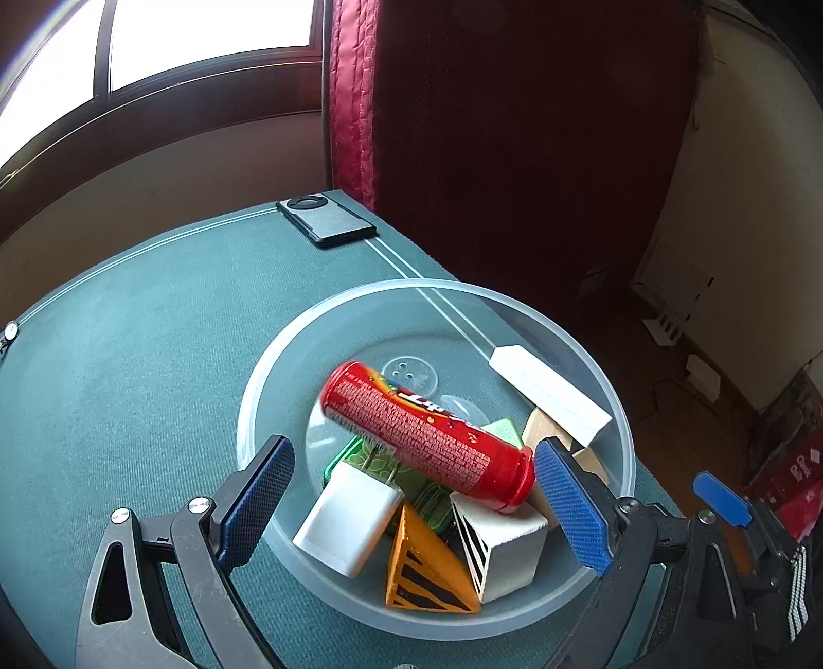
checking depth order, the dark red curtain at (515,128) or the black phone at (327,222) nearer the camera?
The black phone.

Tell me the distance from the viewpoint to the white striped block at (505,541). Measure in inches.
~4.1 inches.

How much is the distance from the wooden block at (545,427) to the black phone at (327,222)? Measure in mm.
~320 millimeters.

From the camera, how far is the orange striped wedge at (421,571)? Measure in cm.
~9.7 centimeters.

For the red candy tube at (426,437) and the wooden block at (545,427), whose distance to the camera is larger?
The wooden block.

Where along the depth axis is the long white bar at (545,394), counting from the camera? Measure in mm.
~185 millimeters.

